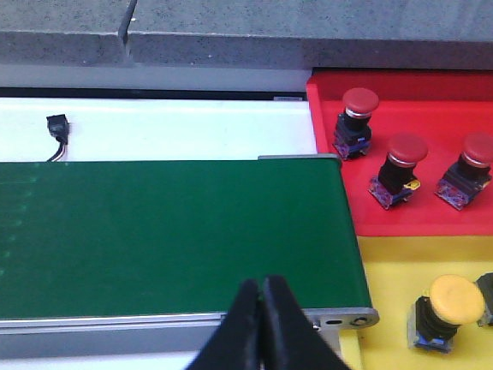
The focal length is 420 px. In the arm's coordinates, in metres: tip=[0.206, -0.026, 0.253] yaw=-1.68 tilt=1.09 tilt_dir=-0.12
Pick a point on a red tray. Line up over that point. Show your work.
Red tray: at (417, 218)
Spot straight below the gripper: below the image
Error right in the image ~ 0.158 m
Error up in the image ~ 0.218 m
Image right, in the arm's axes = (cos(yaw), sin(yaw)) = (cos(-1.68), sin(-1.68)) = (-0.109, -0.994)
Image up, in the arm's axes = (-sin(yaw), cos(yaw)) = (0.994, -0.109)
Move = error right * image right + error up * image up = 0.158 * (-0.109, -0.994) + 0.218 * (0.994, -0.109) = (0.199, -0.181) m
Target = tip + move = (0.206, -0.026) + (0.199, -0.181) = (0.405, -0.207) m
Distance to move = sqrt(0.199**2 + (-0.181)**2) = 0.269 m
Lined up to begin with (within 0.02 m)? 0.269 >= 0.02, so no
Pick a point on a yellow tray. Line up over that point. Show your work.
Yellow tray: at (391, 283)
Spot straight below the gripper: below the image
Error right in the image ~ 0.117 m
Error up in the image ~ 0.144 m
Image right, in the arm's axes = (cos(yaw), sin(yaw)) = (cos(-1.68), sin(-1.68)) = (-0.109, -0.994)
Image up, in the arm's axes = (-sin(yaw), cos(yaw)) = (0.994, -0.109)
Move = error right * image right + error up * image up = 0.117 * (-0.109, -0.994) + 0.144 * (0.994, -0.109) = (0.130, -0.132) m
Target = tip + move = (0.206, -0.026) + (0.130, -0.132) = (0.336, -0.158) m
Distance to move = sqrt(0.130**2 + (-0.132)**2) = 0.185 m
Lined up to begin with (within 0.02 m)? 0.185 >= 0.02, so no
